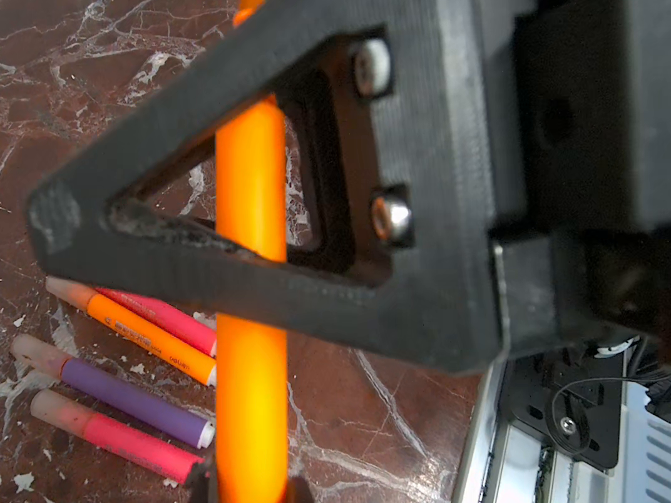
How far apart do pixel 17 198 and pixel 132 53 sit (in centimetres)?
19.8

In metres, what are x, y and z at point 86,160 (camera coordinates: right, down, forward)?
(-0.044, -0.015, 0.068)

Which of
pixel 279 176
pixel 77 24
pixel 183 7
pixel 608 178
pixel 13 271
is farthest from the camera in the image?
pixel 183 7

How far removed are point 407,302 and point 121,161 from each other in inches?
2.10

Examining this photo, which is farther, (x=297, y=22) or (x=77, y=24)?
(x=77, y=24)

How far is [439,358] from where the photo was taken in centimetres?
7.2

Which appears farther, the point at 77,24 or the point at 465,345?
the point at 77,24

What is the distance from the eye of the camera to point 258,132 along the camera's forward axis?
7.8 cm

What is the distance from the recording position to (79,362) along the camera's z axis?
233 millimetres

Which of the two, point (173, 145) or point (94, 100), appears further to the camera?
point (94, 100)

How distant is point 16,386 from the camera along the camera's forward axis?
226 mm

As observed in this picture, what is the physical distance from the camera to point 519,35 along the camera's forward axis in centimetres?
6.8

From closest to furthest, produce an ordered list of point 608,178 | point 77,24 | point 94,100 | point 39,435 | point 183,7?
point 608,178, point 39,435, point 94,100, point 77,24, point 183,7

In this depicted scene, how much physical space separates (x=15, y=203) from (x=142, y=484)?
223 mm

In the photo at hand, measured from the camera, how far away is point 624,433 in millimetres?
315

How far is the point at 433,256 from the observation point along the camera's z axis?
0.07 meters

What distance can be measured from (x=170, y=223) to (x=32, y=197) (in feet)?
0.08

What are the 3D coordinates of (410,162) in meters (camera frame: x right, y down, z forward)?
(0.010, -0.012, 0.067)

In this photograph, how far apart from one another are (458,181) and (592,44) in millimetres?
21

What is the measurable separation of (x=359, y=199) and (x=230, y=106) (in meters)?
0.03

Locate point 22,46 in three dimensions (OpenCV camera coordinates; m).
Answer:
(-0.317, -0.196, 0.380)

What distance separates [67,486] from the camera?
21.0 cm

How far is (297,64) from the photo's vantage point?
67mm
